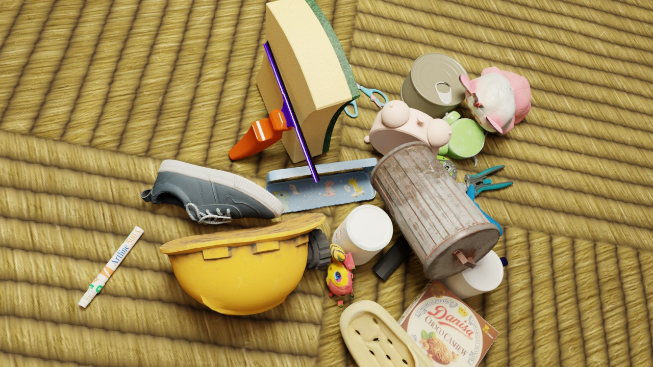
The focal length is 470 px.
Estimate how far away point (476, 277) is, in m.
0.795
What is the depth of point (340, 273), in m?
0.766
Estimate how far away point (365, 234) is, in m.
0.770
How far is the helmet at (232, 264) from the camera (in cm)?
72.6
